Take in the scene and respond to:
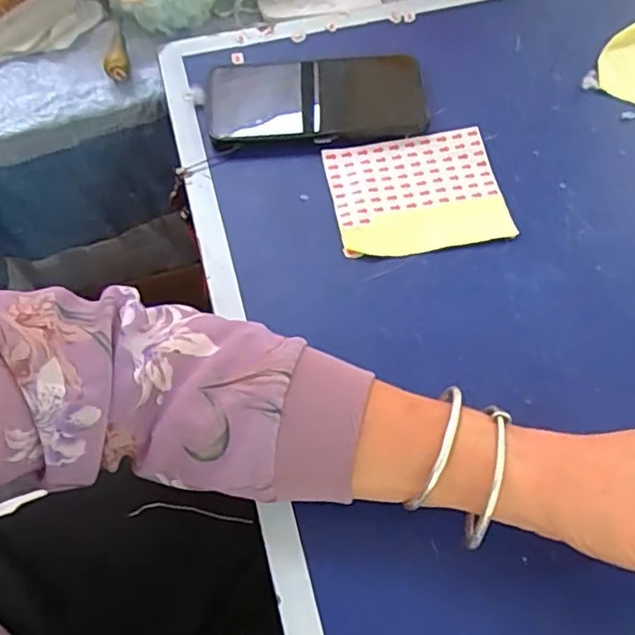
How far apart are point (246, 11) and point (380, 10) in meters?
0.13

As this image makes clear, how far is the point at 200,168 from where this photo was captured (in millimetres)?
447

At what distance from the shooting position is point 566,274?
412mm

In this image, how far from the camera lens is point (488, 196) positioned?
0.44m

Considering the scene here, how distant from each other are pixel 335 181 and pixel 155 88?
19.3cm

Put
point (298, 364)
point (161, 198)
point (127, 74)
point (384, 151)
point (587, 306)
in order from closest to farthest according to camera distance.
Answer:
point (298, 364) → point (587, 306) → point (384, 151) → point (127, 74) → point (161, 198)

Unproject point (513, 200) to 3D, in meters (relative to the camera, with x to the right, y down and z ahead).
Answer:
(0.143, -0.085, 0.438)

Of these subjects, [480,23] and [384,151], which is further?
[480,23]

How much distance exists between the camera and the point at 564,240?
1.385ft

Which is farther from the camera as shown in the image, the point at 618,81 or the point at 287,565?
the point at 618,81

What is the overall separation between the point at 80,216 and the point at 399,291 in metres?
0.35

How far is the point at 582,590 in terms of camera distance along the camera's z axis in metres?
0.31

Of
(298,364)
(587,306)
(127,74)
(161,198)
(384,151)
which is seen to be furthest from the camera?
(161,198)

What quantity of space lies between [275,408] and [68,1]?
1.497 feet

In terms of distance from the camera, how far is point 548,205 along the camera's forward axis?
0.43m

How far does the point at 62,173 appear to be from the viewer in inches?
21.51

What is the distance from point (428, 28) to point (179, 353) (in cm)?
37.6

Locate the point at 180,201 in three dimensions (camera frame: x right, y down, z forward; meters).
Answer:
(-0.105, -0.089, 0.471)

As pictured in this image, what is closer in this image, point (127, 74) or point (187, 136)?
point (187, 136)

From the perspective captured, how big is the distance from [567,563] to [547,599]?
22 millimetres

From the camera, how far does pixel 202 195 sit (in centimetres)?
44.3

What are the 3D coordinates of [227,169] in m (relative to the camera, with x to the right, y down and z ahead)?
(-0.066, -0.109, 0.452)

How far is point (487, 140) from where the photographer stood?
18.22 inches
